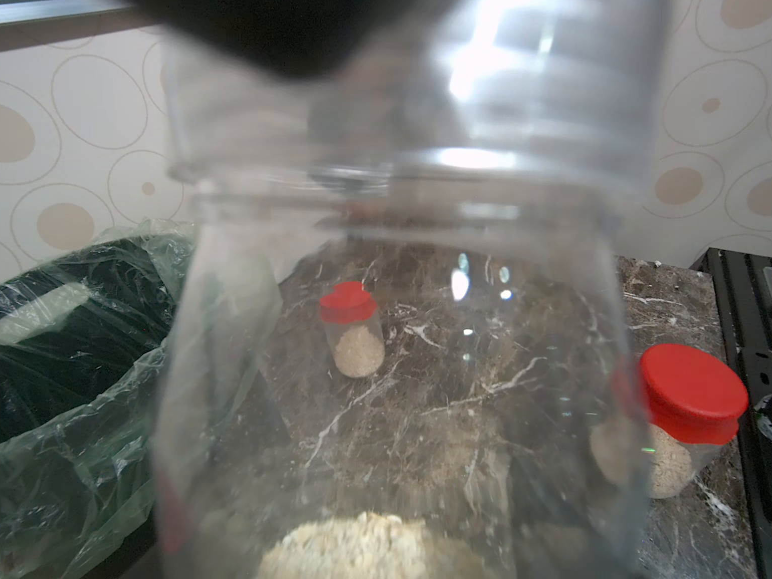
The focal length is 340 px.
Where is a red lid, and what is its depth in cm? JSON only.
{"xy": [695, 389], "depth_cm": 25.1}
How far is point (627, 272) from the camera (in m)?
0.541
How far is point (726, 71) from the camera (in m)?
0.448
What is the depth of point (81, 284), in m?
0.288
